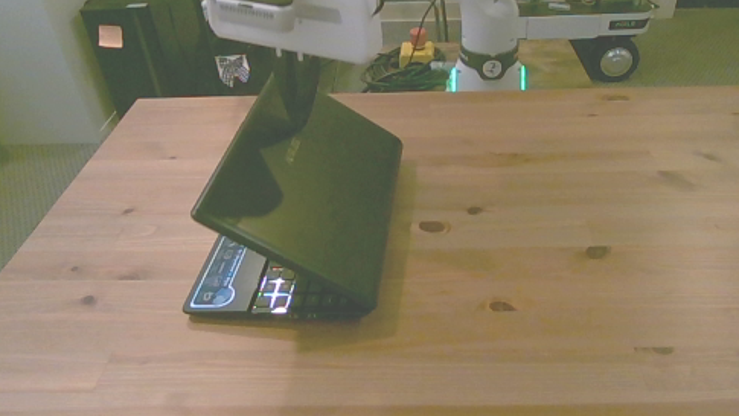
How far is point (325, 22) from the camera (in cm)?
59.2
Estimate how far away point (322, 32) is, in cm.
59.9
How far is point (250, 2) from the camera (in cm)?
62.4
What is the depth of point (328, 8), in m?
0.59
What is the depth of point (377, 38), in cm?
59.6
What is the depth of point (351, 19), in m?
0.58
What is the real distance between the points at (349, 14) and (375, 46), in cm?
4.2
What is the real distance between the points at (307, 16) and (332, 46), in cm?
4.0
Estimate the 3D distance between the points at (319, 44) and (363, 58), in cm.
5.0
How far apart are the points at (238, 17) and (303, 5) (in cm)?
8.6
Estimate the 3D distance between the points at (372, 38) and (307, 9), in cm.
7.3
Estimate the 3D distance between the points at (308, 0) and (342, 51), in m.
0.06
